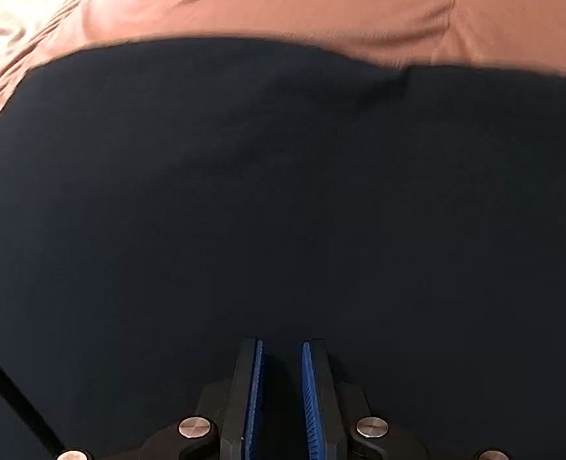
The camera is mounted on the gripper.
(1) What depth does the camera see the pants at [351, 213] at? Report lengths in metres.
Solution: The depth is 0.134 m.
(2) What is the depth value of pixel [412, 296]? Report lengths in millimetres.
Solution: Somewhere near 122 mm.
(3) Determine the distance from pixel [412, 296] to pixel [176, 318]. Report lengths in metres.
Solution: I get 0.077 m.
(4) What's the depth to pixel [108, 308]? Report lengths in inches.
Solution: About 5.6 in.
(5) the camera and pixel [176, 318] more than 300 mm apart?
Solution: No.
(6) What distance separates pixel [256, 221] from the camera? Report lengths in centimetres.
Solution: It's about 13.9 cm away.
